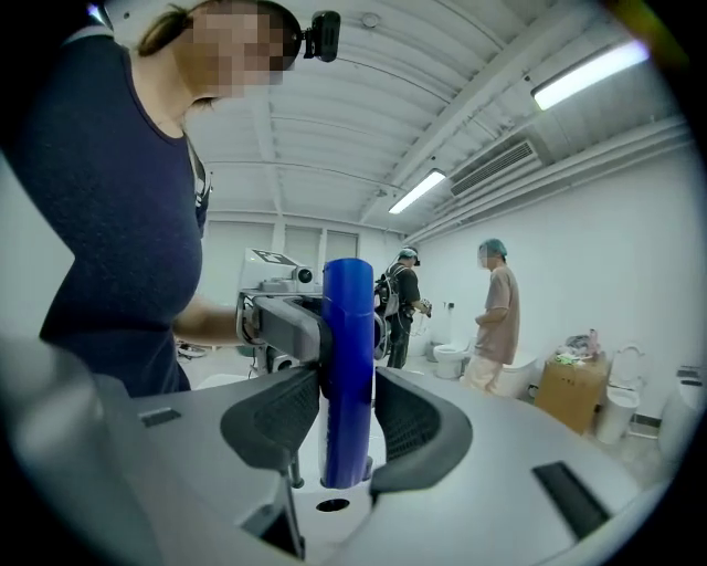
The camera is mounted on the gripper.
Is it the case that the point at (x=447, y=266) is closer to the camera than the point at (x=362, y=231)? Yes
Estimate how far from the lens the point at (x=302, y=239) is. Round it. 3.5 m
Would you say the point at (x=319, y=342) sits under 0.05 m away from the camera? No
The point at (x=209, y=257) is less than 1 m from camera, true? No
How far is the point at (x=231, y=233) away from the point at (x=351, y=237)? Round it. 2.7 m
